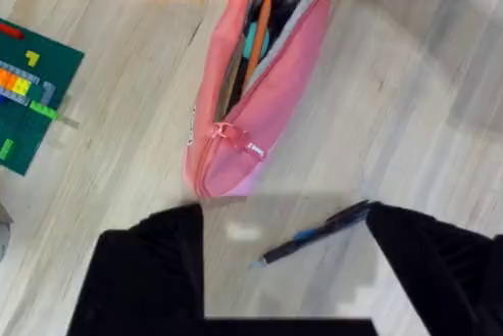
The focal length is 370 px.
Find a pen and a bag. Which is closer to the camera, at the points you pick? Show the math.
Pen: at (352, 214), depth ~ 37.2 cm
Bag: at (237, 131), depth ~ 32.6 cm
Depths: 32.6 < 37.2
Closer to the camera: bag
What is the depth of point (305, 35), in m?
0.346
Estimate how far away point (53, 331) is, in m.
0.408
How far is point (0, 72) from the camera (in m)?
0.383
